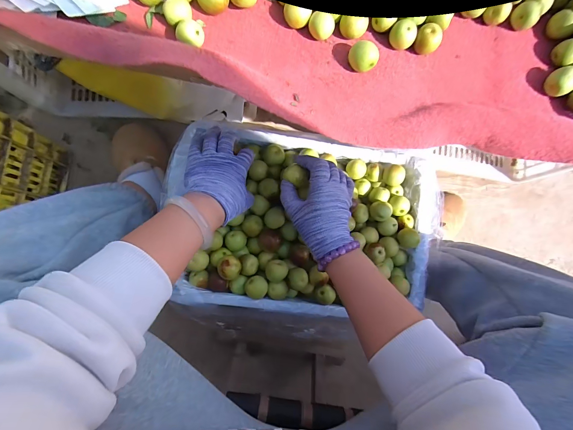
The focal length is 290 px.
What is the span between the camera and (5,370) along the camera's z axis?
162 millimetres

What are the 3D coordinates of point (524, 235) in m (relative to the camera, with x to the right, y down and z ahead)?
(0.618, 0.053, 0.756)

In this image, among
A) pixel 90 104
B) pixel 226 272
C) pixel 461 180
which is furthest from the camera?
pixel 461 180

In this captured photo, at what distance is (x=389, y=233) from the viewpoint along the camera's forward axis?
1.604 feet

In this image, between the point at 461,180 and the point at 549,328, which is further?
the point at 461,180

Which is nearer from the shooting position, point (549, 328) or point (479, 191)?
point (549, 328)

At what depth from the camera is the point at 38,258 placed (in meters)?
0.319

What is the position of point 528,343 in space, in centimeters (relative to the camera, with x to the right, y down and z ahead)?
(26.4, 14.0, 31.7)

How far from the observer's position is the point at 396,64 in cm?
38.2

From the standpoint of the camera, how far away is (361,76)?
0.375 meters

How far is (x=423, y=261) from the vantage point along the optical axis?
0.486 metres

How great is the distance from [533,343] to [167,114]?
66.5 centimetres

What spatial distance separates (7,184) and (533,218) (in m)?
1.220

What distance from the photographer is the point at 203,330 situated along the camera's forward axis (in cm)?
64.0

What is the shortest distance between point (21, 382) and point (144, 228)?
0.161 m

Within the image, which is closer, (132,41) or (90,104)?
(132,41)

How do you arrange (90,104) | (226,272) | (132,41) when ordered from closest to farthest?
(132,41), (226,272), (90,104)

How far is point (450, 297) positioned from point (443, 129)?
0.887 ft

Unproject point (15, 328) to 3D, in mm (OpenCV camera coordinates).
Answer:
(-171, 71, 184)

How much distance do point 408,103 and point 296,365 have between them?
23.38 inches

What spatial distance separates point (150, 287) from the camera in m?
0.258

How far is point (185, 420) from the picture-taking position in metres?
0.299

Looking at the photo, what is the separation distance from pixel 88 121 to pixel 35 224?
0.466 m
